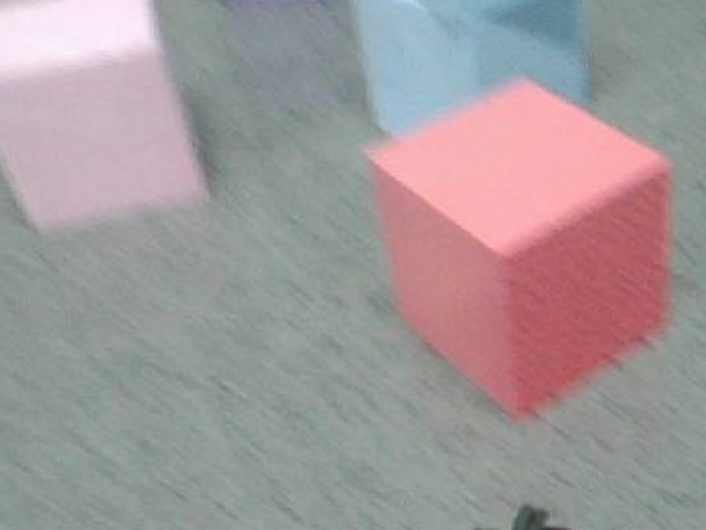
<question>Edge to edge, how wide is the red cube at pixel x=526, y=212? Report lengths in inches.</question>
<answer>3.6 inches.</answer>
